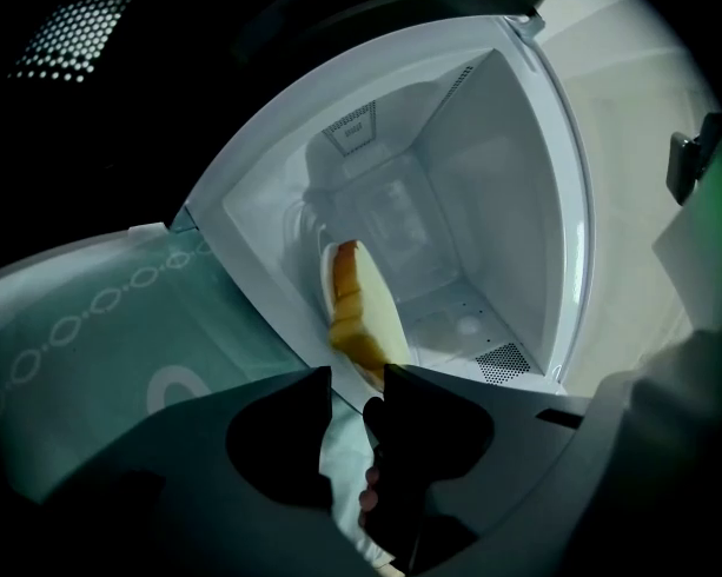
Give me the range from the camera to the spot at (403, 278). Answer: 0.33 metres.
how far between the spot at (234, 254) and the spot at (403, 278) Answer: 0.28 metres.
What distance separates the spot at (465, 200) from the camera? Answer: 0.21 metres.
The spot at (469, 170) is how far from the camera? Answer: 0.17 metres.
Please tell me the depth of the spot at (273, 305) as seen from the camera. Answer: 0.11 metres.
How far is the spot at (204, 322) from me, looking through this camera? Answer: 0.10 metres.
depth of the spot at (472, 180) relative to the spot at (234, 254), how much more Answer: 0.08 metres.
